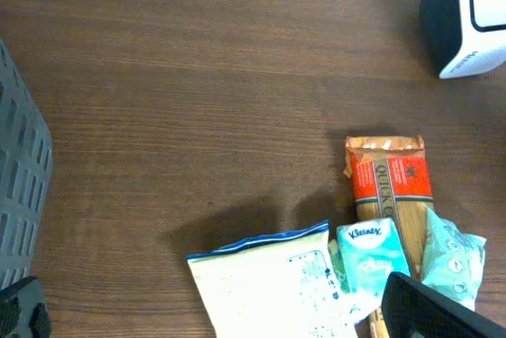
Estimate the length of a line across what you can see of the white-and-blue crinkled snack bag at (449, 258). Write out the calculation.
True size ~ 5.4 cm
Edge pixels: (424, 256), (483, 262)
Apparent size = sqrt((483 - 424)**2 + (262 - 256)**2) = 59 px
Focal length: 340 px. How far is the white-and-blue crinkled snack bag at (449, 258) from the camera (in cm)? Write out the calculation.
Distance = focal length * true size / apparent size = 340 * 5.4 / 59 = 31.1 cm
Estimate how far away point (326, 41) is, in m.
0.439
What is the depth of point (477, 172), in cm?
41.3
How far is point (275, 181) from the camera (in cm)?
38.3
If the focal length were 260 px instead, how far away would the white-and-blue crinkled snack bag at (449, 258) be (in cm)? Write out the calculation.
Distance = focal length * true size / apparent size = 260 * 5.4 / 59 = 23.8 cm
